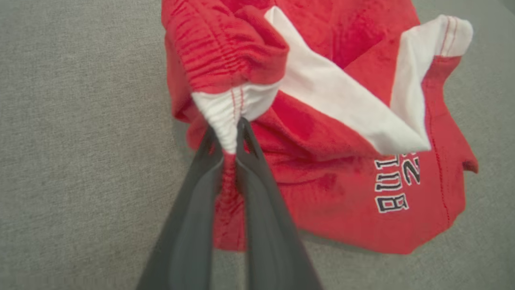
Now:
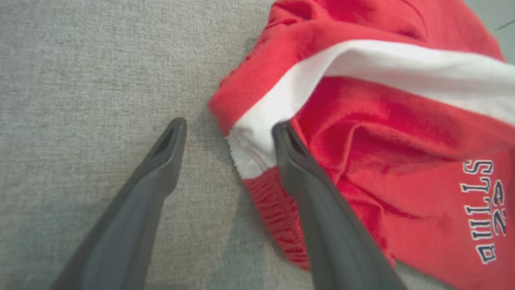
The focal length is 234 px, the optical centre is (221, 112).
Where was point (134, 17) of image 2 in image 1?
[26, 105]
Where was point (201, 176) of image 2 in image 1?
[80, 210]
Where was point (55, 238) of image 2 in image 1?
out of view
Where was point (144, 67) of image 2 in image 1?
[34, 140]
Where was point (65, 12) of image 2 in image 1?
out of view
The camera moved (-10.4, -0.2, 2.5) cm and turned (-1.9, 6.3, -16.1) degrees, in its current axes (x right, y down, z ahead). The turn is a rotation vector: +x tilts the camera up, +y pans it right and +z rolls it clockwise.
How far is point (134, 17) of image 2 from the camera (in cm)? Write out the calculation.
Same point in image 1: (26, 105)
Lens distortion: too large to triangulate
Estimated depth ≈ 12.2 cm
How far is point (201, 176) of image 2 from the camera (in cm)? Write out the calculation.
Same point in image 1: (80, 210)
Lens distortion: small
With the camera's turn undone = (80, 210) rotated by (1.9, -6.3, 16.1) degrees = (21, 159)
Parallax in x = 21 − 201 = -180 px
Pixels from centre = 21 − 221 = -200 px
Depth = (focal length × move right − pixels from centre × move ahead) ÷ parallax = (234 × (-10.4) − (-200) × 2.5) ÷ (-180) = (-2433.6 − (-500)) ÷ (-180) = -1933.6 ÷ (-180) = 10.7 cm
